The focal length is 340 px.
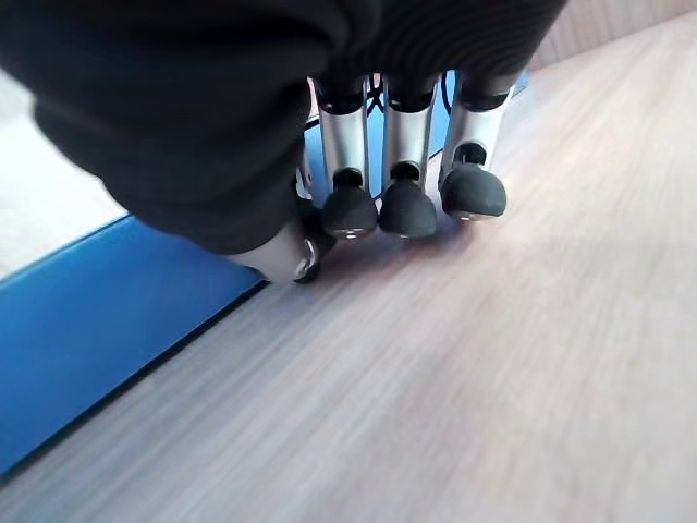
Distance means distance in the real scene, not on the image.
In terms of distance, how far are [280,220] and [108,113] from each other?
3.4 cm

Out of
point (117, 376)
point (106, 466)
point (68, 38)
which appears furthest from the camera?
point (117, 376)

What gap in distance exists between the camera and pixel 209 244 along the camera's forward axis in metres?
0.07

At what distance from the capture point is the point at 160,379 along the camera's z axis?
87 mm

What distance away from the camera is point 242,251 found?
7.1 centimetres

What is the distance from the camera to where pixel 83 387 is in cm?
8.4

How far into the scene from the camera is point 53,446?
8.2cm

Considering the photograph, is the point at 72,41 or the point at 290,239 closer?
the point at 72,41

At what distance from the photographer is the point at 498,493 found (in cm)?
3.2

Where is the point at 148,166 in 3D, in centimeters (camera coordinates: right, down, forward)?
(-2.7, -1.6, 5.0)

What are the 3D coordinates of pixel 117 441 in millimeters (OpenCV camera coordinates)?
(-44, 34, 71)

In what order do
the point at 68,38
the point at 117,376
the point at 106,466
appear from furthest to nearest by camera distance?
the point at 117,376, the point at 106,466, the point at 68,38

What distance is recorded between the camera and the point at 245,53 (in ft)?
0.13

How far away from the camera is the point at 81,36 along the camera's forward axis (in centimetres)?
3.6

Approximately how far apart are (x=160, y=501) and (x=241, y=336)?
41 mm

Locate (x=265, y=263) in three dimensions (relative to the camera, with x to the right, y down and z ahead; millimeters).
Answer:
(-16, -4, 82)

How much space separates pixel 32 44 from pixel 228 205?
0.097ft

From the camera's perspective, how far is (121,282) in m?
0.08

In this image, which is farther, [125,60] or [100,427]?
[100,427]

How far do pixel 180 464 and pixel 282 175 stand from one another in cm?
5.1

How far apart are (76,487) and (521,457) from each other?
0.07m

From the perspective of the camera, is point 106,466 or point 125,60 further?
point 106,466

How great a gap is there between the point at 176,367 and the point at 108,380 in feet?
0.05
